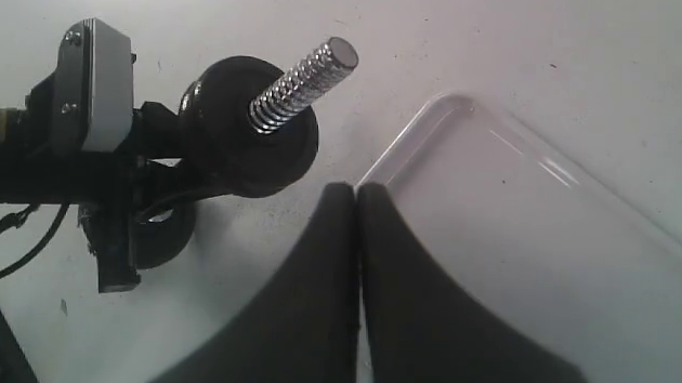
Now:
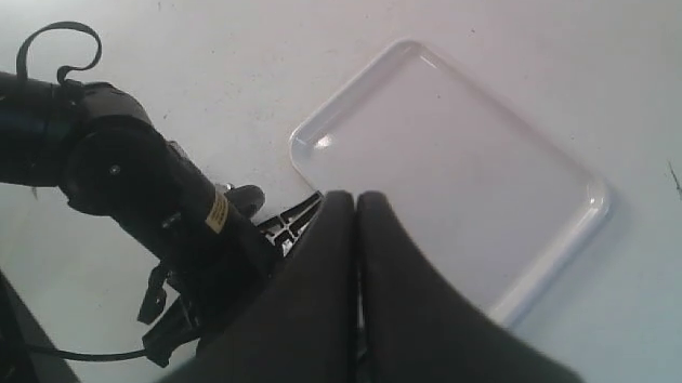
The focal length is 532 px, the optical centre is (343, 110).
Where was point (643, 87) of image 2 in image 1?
out of view
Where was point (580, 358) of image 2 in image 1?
out of view
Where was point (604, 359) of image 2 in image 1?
out of view
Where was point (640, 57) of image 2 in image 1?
out of view
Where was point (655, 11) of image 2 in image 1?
out of view
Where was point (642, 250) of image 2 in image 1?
out of view
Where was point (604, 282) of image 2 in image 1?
out of view
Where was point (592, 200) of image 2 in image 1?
out of view
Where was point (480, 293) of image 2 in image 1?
out of view
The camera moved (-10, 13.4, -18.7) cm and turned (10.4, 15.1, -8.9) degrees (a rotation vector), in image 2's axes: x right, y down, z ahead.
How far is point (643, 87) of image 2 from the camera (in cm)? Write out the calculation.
Match in image 1: out of view, so can't triangulate
Depth ≈ 52.8 cm
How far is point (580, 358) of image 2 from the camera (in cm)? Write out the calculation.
Match in image 1: out of view, so can't triangulate
Depth ≈ 43.6 cm
